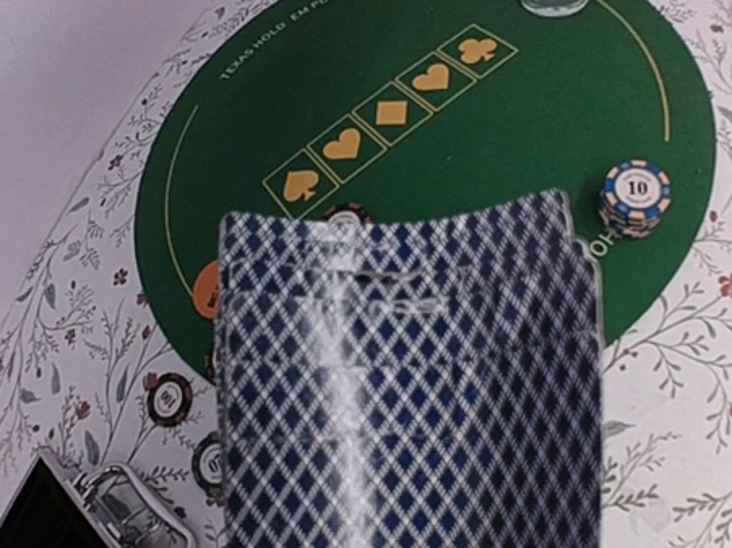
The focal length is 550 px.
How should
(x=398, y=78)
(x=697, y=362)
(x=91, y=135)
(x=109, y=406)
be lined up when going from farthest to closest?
(x=91, y=135) > (x=398, y=78) > (x=109, y=406) > (x=697, y=362)

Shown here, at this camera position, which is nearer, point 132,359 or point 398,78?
point 132,359

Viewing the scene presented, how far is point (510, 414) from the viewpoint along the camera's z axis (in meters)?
0.07

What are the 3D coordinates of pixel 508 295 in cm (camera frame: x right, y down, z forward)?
(2.1, 0.3, 7.8)

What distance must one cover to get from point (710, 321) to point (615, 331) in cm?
5.8

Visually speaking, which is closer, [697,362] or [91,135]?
[697,362]

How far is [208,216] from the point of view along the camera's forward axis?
1.426 ft

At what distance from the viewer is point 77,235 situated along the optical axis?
49.0 cm

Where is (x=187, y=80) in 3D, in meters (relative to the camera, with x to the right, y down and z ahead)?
(-0.188, -0.203, 0.537)

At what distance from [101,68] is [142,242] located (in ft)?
0.70

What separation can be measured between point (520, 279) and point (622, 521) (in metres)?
0.24

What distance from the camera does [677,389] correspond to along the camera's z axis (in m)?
0.27

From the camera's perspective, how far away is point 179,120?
0.51 meters

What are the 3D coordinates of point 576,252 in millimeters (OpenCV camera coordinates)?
(30, -3, 76)

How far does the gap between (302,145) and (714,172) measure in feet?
1.01

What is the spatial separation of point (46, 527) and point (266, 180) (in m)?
0.32

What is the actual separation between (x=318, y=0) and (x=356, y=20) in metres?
0.07

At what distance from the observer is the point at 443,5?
45.8 centimetres

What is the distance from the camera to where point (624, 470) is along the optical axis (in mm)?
261

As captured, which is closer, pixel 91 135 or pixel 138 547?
pixel 138 547

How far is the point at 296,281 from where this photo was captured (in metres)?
0.08

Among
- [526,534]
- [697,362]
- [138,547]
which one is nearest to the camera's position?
[526,534]

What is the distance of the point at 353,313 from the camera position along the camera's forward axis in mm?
82
